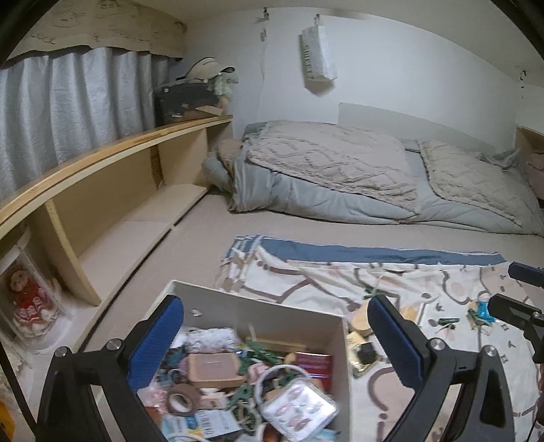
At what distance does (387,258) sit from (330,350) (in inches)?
13.41

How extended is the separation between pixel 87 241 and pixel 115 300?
0.942ft

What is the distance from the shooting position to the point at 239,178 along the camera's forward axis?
2.456ft

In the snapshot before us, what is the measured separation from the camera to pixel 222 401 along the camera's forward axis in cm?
20.8

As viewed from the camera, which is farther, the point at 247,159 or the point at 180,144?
the point at 180,144

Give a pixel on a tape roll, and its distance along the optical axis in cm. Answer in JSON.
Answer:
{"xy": [184, 398], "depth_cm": 19.4}

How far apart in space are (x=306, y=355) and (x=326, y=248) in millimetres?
344

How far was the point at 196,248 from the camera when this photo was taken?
23.17 inches

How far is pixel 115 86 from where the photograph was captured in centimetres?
58.8

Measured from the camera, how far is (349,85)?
3.102ft

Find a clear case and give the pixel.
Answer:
(299, 413)

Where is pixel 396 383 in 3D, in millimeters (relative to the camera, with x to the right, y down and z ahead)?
(213, 273, 256)

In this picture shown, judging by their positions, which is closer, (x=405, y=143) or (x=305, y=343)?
(x=305, y=343)

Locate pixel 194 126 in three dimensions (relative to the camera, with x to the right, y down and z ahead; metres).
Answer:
(-0.287, -0.354, 0.739)

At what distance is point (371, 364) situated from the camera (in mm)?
286

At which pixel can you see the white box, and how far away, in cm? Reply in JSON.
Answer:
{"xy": [342, 351], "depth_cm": 24.5}

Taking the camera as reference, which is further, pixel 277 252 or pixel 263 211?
pixel 263 211

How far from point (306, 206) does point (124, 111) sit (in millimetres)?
844

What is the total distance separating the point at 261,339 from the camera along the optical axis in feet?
1.071

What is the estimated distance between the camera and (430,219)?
0.748 metres
